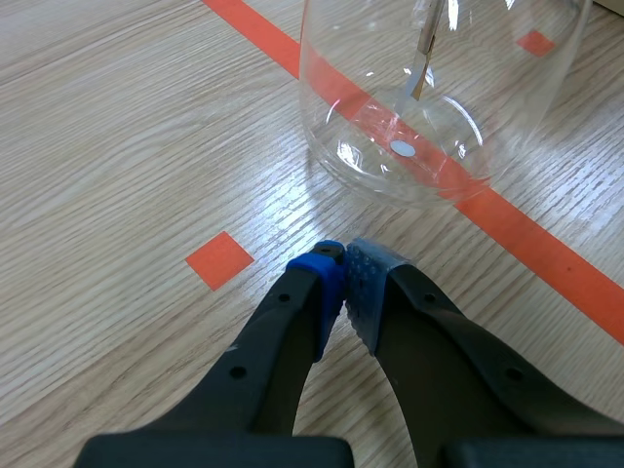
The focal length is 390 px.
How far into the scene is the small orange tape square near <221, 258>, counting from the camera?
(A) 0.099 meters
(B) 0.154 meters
(B)
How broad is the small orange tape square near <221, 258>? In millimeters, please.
20 millimeters
